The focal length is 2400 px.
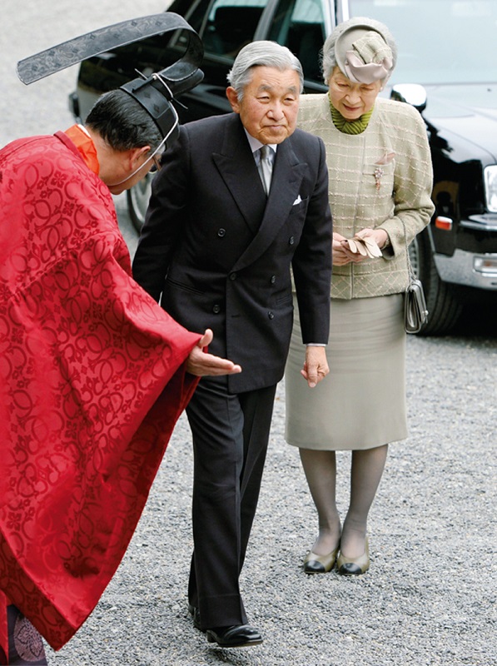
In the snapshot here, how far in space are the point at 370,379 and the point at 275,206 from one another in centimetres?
147

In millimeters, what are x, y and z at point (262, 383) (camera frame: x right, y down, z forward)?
(41, 147, 6996)

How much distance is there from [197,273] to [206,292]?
7 centimetres

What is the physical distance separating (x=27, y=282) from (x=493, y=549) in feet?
11.3

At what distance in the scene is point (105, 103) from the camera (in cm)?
582

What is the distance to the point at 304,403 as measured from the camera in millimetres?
8070

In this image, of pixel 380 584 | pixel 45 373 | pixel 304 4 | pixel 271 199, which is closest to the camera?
pixel 45 373

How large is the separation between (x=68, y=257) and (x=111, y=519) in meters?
0.69

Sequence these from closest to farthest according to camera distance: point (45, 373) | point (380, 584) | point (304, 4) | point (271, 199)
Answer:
point (45, 373) < point (271, 199) < point (380, 584) < point (304, 4)

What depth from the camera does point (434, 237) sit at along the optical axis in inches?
504

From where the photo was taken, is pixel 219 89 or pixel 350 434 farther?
pixel 219 89

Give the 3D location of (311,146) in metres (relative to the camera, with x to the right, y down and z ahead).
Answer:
(0.19, -0.54, 7.04)

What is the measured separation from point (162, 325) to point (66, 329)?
23 centimetres

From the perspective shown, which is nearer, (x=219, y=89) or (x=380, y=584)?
(x=380, y=584)

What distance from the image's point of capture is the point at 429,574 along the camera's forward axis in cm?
805

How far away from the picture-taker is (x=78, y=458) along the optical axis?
5535mm

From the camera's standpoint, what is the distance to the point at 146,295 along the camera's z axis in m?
5.62

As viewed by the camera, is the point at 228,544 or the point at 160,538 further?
the point at 160,538

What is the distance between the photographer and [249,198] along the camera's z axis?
6723mm

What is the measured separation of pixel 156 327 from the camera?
5.51m

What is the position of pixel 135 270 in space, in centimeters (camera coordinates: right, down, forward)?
(-32, -18, 688)

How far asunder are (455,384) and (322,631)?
484cm

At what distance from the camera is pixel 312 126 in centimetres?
771
